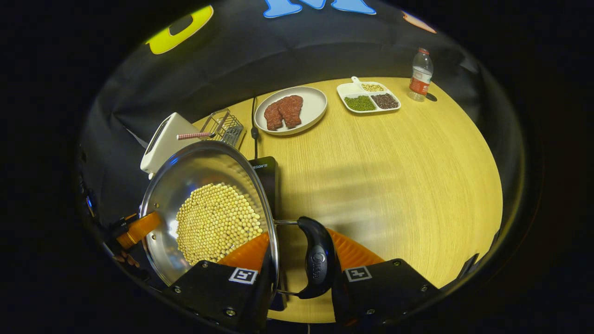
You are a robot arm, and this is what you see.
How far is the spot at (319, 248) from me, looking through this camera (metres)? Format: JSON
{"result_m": 0.090}
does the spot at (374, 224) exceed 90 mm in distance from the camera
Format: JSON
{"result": true}
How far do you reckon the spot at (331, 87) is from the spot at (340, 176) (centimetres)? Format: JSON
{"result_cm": 33.8}
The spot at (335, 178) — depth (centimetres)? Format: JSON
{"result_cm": 26.4}
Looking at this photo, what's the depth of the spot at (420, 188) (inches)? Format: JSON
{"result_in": 8.0}
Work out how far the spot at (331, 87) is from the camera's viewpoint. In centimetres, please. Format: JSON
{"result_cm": 39.4}
